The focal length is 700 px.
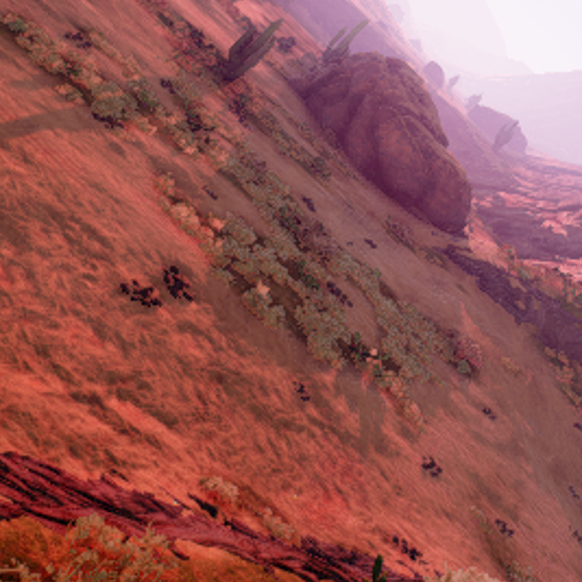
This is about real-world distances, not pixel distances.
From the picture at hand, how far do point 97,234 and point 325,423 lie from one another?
509 cm

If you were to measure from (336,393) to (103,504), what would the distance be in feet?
24.6

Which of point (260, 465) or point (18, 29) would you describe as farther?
point (18, 29)

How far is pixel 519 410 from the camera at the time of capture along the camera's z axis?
21996 millimetres

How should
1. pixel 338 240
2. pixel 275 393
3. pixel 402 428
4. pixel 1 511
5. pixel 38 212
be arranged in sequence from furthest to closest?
pixel 338 240 → pixel 402 428 → pixel 275 393 → pixel 38 212 → pixel 1 511

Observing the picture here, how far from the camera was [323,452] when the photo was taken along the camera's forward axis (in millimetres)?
12306

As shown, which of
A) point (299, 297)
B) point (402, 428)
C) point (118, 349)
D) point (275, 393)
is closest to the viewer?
point (118, 349)

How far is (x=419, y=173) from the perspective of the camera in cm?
3124

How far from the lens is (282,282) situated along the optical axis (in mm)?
15988

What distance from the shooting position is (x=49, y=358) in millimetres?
9275

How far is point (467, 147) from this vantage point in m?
68.5

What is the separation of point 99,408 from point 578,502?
15821 mm

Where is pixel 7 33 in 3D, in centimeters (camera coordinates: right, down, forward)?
(-572, -540, 1498)

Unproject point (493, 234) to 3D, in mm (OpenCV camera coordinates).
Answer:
(15293, -4308, 50545)

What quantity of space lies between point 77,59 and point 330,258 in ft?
26.4

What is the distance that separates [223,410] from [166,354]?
1.19 metres

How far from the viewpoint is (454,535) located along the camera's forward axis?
1338 centimetres

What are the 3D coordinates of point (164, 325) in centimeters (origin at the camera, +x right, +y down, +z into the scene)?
(-184, 43, 1156)

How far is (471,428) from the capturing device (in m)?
18.3

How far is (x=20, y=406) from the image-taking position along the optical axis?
8154 mm

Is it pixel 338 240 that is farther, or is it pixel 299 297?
pixel 338 240

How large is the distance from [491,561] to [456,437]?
3748 millimetres
